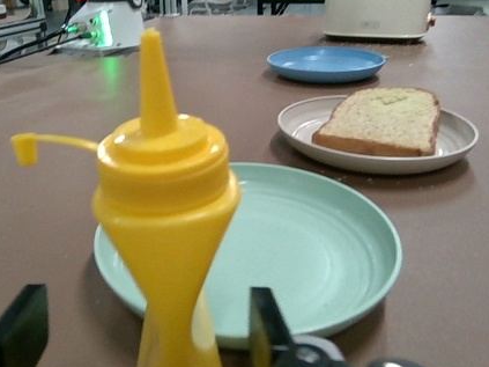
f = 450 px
the yellow squeeze bottle at 167,208 L-R distance from jaws:
0.7cm right.
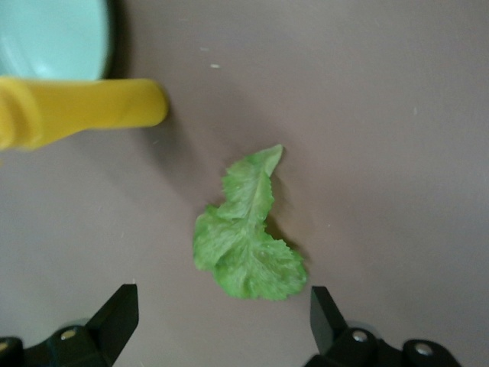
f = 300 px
the yellow mustard bottle at 80,110 L-R distance from jaws:
10.8cm left.
